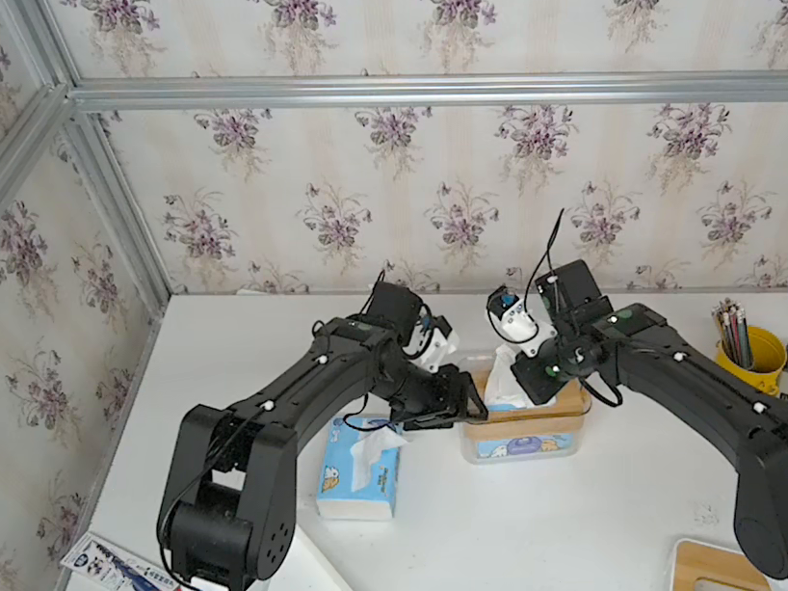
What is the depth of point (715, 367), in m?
0.650
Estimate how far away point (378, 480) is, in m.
0.926
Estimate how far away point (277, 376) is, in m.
0.641
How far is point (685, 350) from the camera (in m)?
0.670
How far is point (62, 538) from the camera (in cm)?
97.2
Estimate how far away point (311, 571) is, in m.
0.922
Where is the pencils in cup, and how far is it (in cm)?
(730, 321), 97.0 cm
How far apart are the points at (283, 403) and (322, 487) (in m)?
0.346
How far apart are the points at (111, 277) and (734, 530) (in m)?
0.987
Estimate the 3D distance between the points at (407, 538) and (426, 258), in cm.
48.6
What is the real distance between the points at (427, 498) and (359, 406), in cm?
26.4
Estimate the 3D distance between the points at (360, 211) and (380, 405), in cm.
43.5
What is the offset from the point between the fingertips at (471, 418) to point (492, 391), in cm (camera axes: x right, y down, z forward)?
3.0, -3.5, 2.9
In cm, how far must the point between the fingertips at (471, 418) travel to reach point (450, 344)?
10.7
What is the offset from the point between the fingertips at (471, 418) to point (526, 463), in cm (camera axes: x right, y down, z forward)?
7.8, 6.7, 4.5
